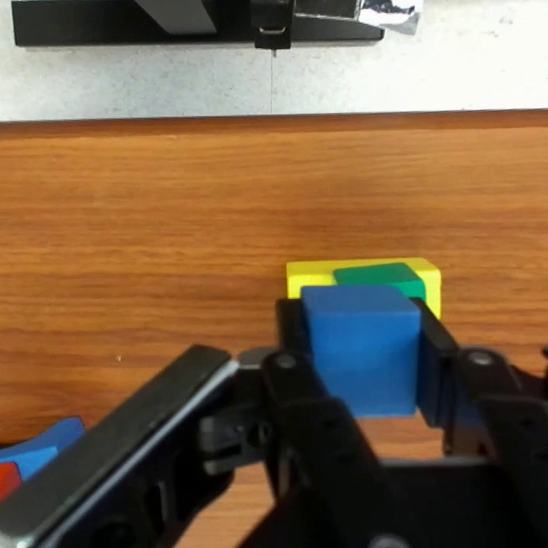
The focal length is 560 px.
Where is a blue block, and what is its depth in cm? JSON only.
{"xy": [362, 317], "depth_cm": 15.2}
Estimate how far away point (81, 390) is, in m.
0.270
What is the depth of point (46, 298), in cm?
26.0
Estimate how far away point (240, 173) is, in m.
0.246
